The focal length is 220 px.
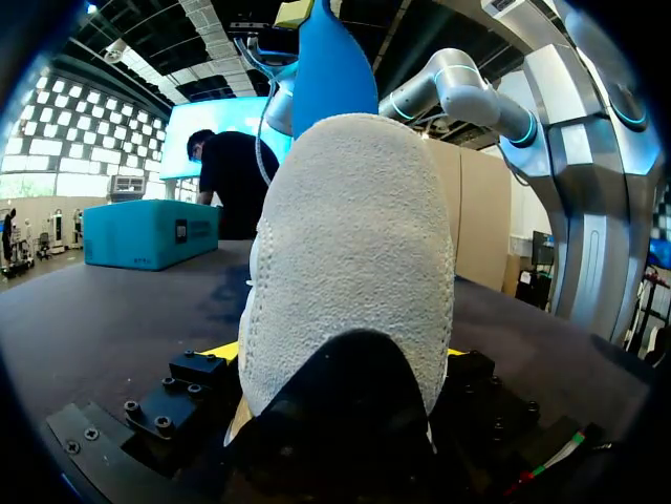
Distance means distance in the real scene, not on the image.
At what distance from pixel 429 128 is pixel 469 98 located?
517.7 cm

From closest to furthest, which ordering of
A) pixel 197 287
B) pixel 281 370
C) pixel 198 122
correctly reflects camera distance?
pixel 281 370, pixel 197 287, pixel 198 122

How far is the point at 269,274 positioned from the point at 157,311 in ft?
0.703

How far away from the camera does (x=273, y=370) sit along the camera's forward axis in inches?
2.43

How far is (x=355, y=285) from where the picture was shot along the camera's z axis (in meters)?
0.064

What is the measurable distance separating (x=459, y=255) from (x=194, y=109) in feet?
9.747

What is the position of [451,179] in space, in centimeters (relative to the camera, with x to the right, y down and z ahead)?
(131.9, -87.4, 213.1)

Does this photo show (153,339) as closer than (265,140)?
Yes

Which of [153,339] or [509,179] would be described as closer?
[153,339]

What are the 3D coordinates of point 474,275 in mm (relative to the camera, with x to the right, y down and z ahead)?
(1712, 226, 2308)

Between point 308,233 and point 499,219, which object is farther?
point 499,219

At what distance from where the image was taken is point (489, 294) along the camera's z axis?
1.029ft

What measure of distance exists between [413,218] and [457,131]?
228.46 inches

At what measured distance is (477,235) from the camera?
2214mm

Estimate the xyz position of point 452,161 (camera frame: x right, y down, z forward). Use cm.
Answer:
(135.2, -109.1, 209.9)

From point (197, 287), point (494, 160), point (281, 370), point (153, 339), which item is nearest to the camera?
point (281, 370)

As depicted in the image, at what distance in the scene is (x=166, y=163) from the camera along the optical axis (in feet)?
3.926

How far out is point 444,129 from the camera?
4202 millimetres

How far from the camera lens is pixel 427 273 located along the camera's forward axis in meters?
0.066

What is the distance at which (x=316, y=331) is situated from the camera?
0.201ft

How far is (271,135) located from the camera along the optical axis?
1.381 metres

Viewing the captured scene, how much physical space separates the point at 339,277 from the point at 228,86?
570.3cm

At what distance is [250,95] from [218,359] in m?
5.744
